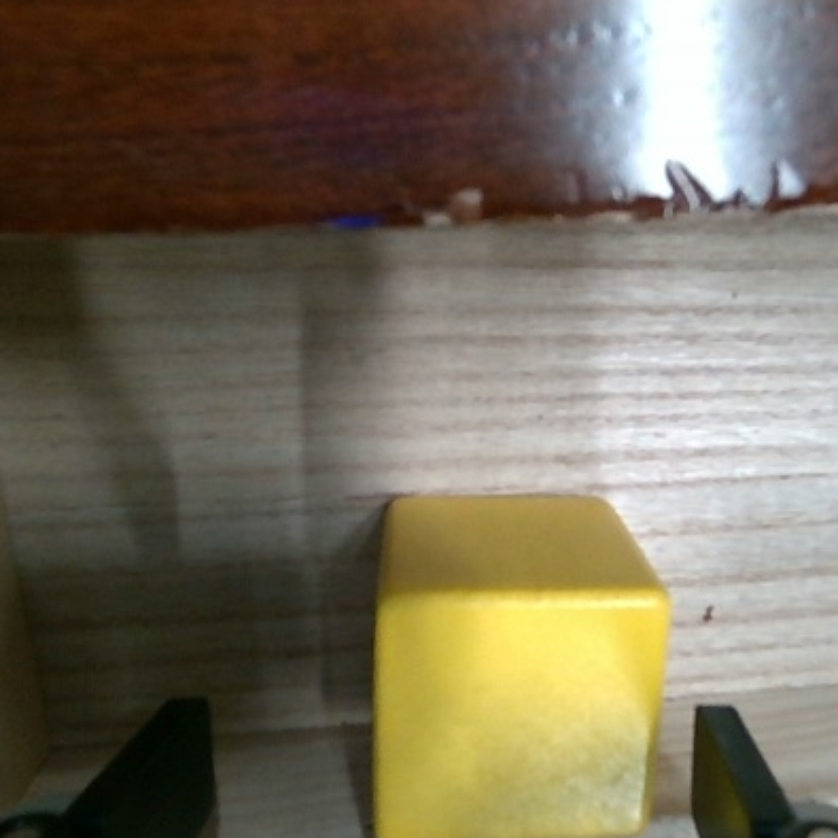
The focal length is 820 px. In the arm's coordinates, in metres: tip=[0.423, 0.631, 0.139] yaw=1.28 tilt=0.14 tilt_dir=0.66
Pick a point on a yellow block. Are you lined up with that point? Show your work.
Yellow block: pixel (514, 669)
Where the gripper would land: (460, 724)
Offset right in the picture ≈ 0.008 m
Offset up in the picture ≈ 0.026 m
Picture right, in the arm's axes = (cos(yaw), sin(yaw)) = (cos(1.28), sin(1.28)) = (0.287, 0.958)
Picture up, in the arm's axes = (-sin(yaw), cos(yaw)) = (-0.958, 0.287)
Move = offset right × picture right + offset up × picture up = 0.008 × (0.287, 0.958) + 0.026 × (-0.958, 0.287) = (-0.023, 0.015) m
New position = tip + move = (0.423, 0.631) + (-0.023, 0.015) = (0.400, 0.646) m
Distance to move = √((-0.023)² + 0.015²) = 0.027 m
Lined up (within 0.02 m)? 0.027 ≥ 0.02, so no
